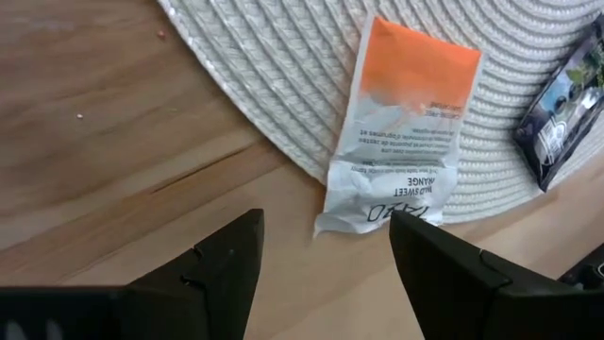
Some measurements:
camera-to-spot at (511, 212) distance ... 18.8 cm
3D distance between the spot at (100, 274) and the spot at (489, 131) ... 16.6 cm
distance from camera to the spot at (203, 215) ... 9.8 cm
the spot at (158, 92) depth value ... 7.9 cm
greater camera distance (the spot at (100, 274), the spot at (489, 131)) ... the spot at (489, 131)
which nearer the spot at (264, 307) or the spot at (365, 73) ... the spot at (365, 73)
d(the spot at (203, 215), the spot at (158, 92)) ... 4.0 cm
